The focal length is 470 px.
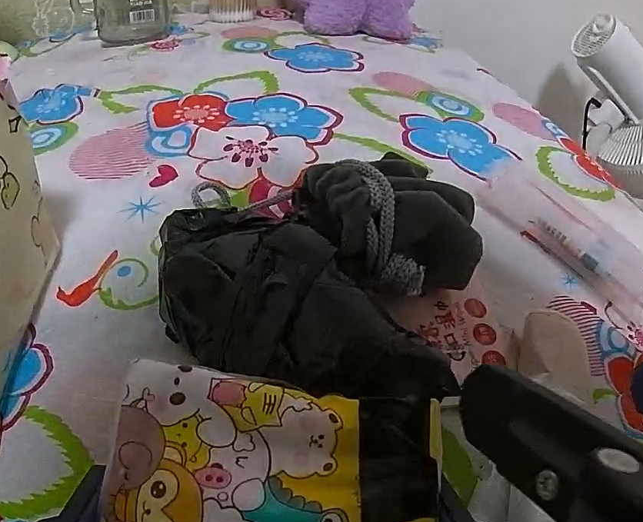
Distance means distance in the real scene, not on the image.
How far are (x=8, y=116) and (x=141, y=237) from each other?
78 millimetres

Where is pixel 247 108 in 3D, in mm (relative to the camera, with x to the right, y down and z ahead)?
(-45, -100, 292)

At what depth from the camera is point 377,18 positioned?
0.462 metres

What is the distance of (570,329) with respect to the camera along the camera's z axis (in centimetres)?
14.7

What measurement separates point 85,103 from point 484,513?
1.113 feet

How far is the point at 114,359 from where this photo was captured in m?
0.140

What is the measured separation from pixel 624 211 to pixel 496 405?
24.2 cm

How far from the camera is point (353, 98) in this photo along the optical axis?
12.60 inches

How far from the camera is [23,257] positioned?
0.139 m

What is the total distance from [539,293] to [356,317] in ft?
0.350

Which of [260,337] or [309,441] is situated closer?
[309,441]

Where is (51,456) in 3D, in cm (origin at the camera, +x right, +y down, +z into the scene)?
(-7.8, 5.4, 11.2)

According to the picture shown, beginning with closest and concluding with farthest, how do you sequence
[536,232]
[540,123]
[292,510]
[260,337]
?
[292,510]
[260,337]
[536,232]
[540,123]

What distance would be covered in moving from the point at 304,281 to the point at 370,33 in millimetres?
444

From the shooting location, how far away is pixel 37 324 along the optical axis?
0.148 meters

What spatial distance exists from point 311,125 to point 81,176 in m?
0.134

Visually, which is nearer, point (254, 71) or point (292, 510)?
point (292, 510)

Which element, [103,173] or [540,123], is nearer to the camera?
[103,173]

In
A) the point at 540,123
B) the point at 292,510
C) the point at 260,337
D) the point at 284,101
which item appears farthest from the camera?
the point at 540,123

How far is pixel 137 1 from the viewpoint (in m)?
0.394

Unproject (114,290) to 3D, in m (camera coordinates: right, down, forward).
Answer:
(-0.076, 0.009, 0.164)

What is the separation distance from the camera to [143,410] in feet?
0.317

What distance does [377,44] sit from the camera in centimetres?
45.4
